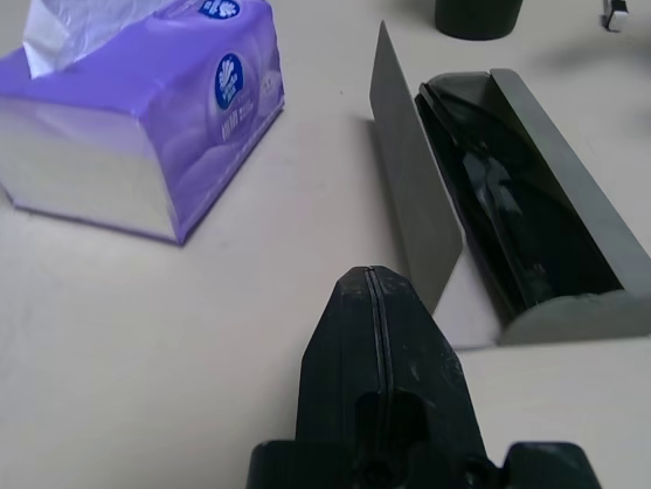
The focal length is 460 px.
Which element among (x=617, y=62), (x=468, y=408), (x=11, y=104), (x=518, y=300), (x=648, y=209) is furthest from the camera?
(x=617, y=62)

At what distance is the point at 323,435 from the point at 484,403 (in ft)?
0.284

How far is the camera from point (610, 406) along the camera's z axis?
13.8 cm

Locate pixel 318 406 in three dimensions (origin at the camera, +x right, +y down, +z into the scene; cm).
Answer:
(-0.1, 2.8, 7.9)

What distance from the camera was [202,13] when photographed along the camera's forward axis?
212 millimetres

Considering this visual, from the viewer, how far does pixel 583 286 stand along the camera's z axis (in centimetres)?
14.4

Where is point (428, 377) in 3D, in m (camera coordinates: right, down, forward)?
(0.019, 0.024, 0.082)

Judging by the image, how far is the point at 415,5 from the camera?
1.250ft

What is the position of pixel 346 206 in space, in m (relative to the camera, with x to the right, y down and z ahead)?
(0.010, -0.017, 0.210)

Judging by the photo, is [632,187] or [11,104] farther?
[632,187]

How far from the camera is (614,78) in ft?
0.924

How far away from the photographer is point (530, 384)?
14.5 centimetres

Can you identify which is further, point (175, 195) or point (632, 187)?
point (632, 187)

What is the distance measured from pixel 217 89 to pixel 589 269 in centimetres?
16.0

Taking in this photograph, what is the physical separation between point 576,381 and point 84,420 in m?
0.158

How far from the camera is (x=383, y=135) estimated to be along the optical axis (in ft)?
0.696

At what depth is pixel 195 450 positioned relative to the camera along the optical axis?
0.448 feet

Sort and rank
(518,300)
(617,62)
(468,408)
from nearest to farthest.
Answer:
(468,408) → (518,300) → (617,62)

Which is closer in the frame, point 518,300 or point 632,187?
point 518,300

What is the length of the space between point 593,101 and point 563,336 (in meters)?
0.176

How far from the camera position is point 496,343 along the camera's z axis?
15.6cm

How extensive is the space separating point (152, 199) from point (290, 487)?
0.151 m

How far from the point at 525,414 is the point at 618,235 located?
0.233ft
